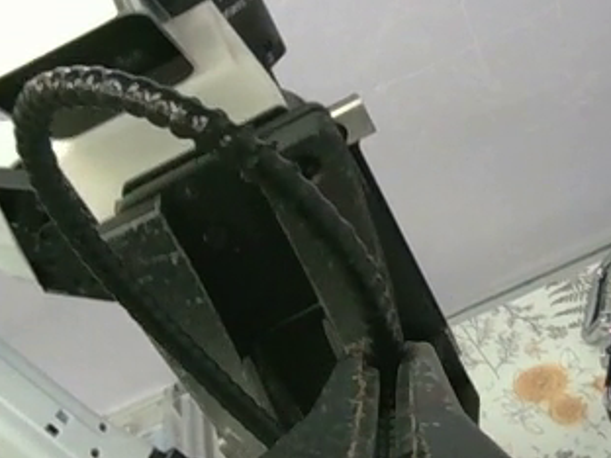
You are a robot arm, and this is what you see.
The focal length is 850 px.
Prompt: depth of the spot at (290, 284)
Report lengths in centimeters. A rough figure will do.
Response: Around 23 cm.

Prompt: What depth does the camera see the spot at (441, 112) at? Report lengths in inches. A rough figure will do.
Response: Around 31 in.

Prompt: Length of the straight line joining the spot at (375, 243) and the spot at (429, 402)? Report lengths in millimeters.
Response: Around 105 mm.

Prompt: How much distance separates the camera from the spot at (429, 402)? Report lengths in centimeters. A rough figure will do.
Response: Around 11 cm.

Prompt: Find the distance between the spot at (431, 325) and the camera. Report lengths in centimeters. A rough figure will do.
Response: Around 24 cm.

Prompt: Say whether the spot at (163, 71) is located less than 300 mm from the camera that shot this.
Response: Yes.

